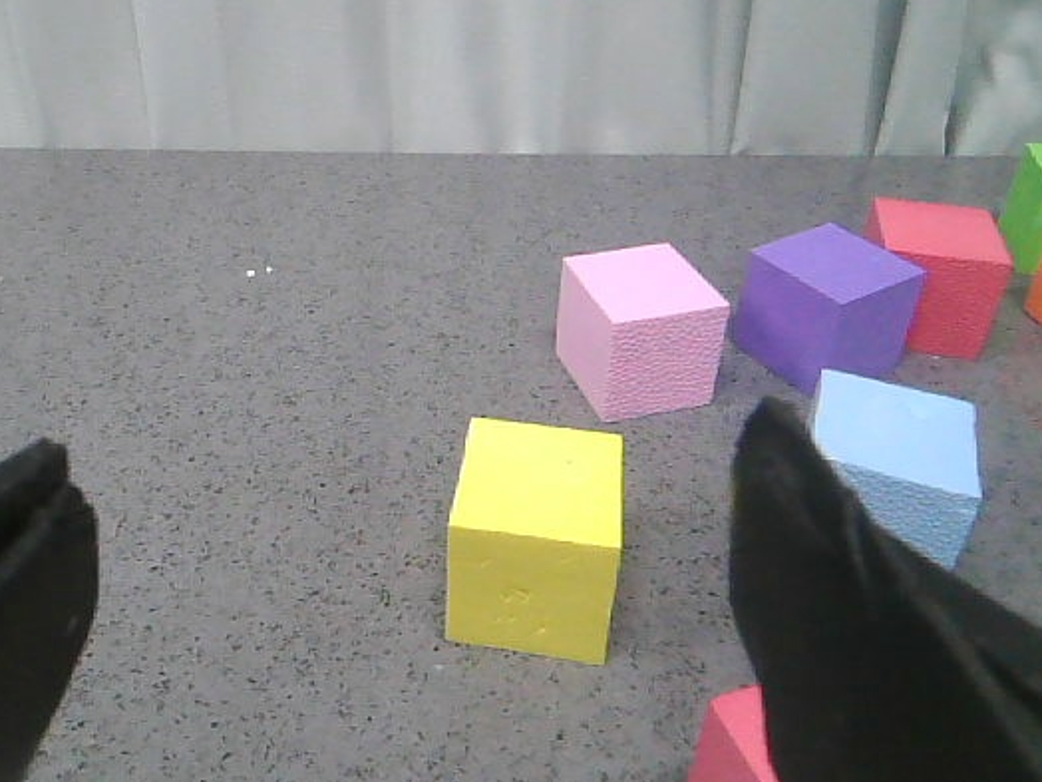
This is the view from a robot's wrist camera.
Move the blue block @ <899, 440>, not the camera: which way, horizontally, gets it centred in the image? left
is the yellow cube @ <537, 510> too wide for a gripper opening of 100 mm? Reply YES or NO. NO
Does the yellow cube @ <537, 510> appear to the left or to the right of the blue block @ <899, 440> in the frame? left
